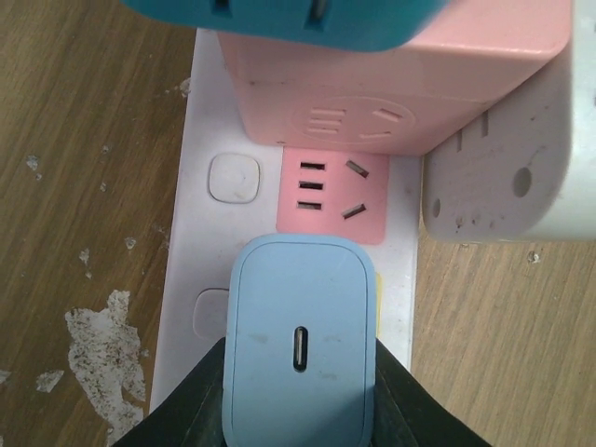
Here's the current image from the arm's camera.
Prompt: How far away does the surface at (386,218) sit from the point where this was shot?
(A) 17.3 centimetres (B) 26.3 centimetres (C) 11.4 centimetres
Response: C

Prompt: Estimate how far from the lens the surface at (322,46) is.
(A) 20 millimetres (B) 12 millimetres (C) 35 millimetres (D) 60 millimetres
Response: D

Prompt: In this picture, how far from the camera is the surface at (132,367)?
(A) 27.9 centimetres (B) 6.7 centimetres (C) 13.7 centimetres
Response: C

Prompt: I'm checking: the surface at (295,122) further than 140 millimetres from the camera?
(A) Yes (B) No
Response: B

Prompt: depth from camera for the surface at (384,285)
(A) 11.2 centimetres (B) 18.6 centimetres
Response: A

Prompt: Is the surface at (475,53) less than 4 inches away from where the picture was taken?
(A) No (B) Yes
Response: B

